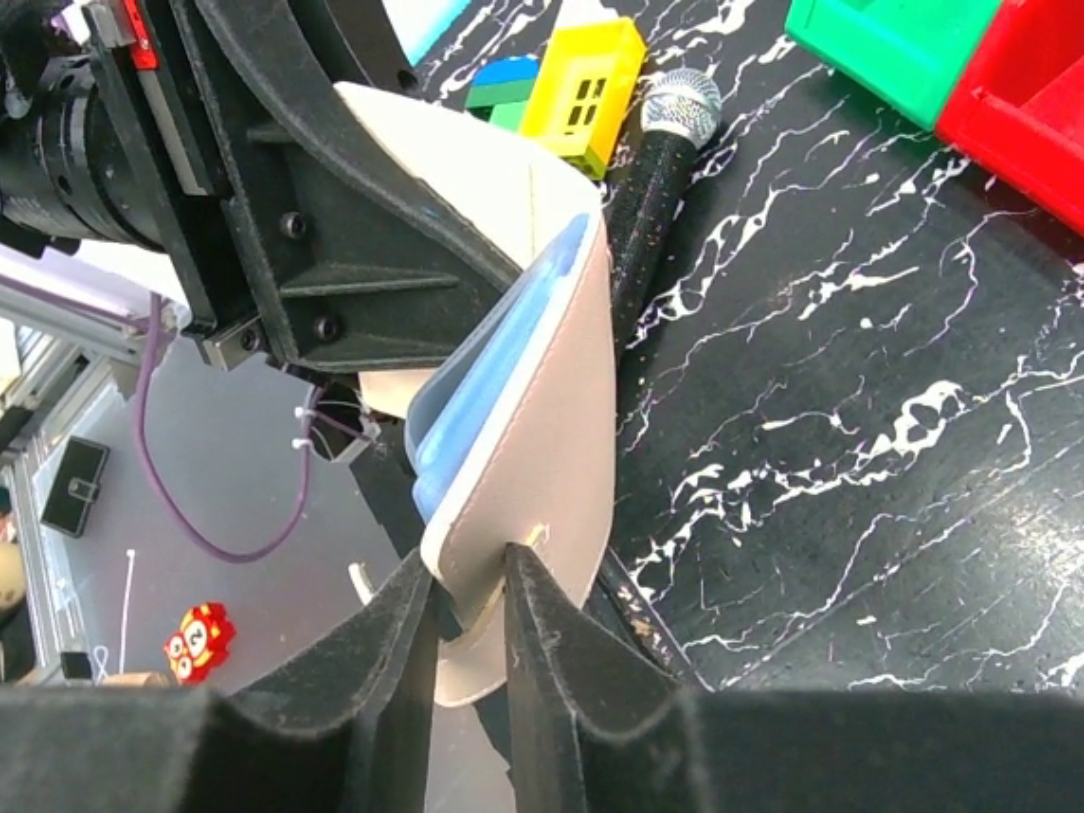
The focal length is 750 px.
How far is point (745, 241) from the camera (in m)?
0.466
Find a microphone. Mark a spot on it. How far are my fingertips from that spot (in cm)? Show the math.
Where the fingertips would meet: pixel (471, 561), depth ≈ 14.9 cm
Microphone: pixel (681, 108), depth ≈ 46.1 cm
Forward = object depth - fingertip depth = 46.1 - 14.9 = 31.2 cm
Right of the fingertips ≈ 12.8 cm
Down from the fingertips ≈ -24.0 cm
Total distance = sqrt(forward^2 + right^2 + down^2) = sqrt(31.2^2 + 12.8^2 + (-24.0)^2) = 41.4 cm
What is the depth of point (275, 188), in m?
0.184
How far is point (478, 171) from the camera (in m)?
0.169
